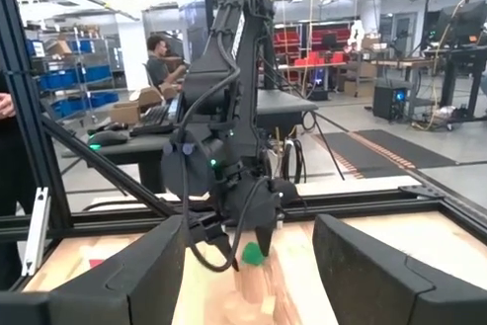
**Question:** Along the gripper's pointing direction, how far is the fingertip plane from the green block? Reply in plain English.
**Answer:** Roughly 317 millimetres.

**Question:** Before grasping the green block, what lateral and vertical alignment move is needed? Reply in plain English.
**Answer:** Approximately 38 millimetres to the right and 231 millimetres down.

